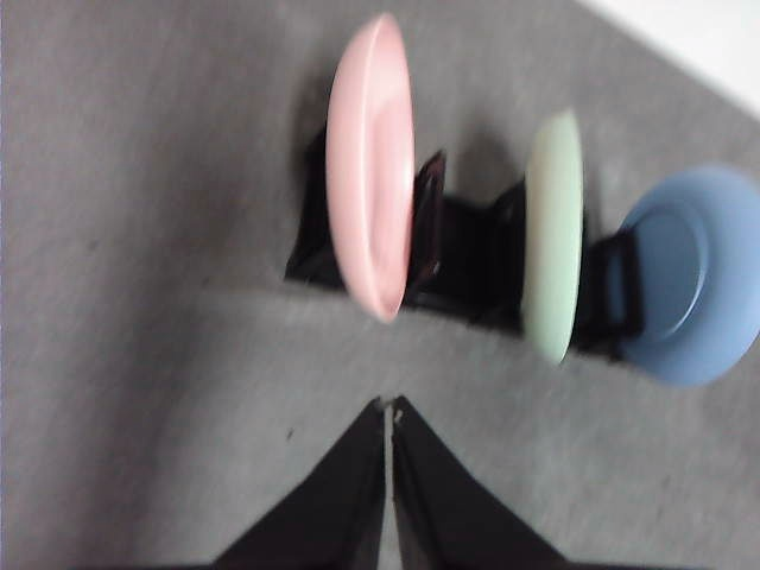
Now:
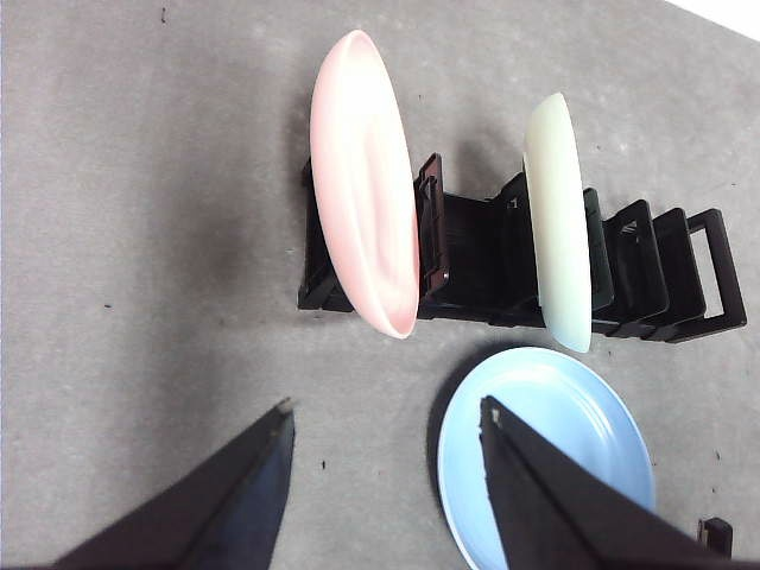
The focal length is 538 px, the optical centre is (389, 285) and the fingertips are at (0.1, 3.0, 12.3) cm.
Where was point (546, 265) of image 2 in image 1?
[536, 272]
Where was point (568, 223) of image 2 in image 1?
[563, 235]
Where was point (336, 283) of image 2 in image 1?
[329, 257]
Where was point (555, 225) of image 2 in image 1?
[550, 234]
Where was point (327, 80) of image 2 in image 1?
[352, 60]
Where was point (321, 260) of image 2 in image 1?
[316, 233]
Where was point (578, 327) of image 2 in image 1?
[557, 337]
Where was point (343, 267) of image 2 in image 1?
[344, 237]
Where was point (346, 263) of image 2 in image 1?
[347, 232]
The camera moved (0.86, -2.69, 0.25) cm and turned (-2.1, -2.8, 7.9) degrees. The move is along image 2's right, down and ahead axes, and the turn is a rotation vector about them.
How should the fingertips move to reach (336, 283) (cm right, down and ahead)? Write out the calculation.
In image 1: (329, 257)
Lens distortion: small
Corrected for the turn = (329, 257) rotated by (2.1, 2.8, -7.9) degrees = (351, 244)
Parallax in y = 244 - 283 = -39 px
Pixels from centre = 244 - 285 = -41 px
Depth = (focal length * move down - pixels from centre * move ahead) / parallax = (538 * (-2.69) - (-41) * 0.25) / (-39) = (-1447.22 - (-10.25)) / (-39) = -1436.97 / (-39) = 36.8 cm
Right of the camera = (x - centre x) * depth / focal length = (336 - 389) * 36.8 / 538 = -3.6 cm
Down from the camera = (y - centre y) * depth / focal length = (283 - 285) * 36.8 / 538 = -0.1 cm
From the fingertips = (right, down, depth) - fingertips = (-3.6, -0.1, 36.8) - (0.1, 3.0, 12.3) = (-3.7, -3.1, 24.5) cm
Between the fingers? no
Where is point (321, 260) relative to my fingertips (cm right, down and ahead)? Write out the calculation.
In image 1: (316, 233)
Lens distortion: small
Corrected for the turn = (316, 233) rotated by (2.1, 2.8, -7.9) degrees = (335, 222)
Parallax in y = 222 - 260 = -38 px
Pixels from centre = 222 - 285 = -63 px
Depth = (focal length * move down - pixels from centre * move ahead) / parallax = (538 * (-2.69) - (-63) * 0.25) / (-38) = (-1447.22 - (-15.75)) / (-38) = -1431.47 / (-38) = 37.7 cm
Right of the camera = (x - centre x) * depth / focal length = (321 - 389) * 37.7 / 538 = -4.8 cm
Down from the camera = (y - centre y) * depth / focal length = (260 - 285) * 37.7 / 538 = -1.8 cm
From the fingertips = (right, down, depth) - fingertips = (-4.8, -1.8, 37.7) - (0.1, 3.0, 12.3) = (-4.9, -4.8, 25.4) cm
Between the fingers? no
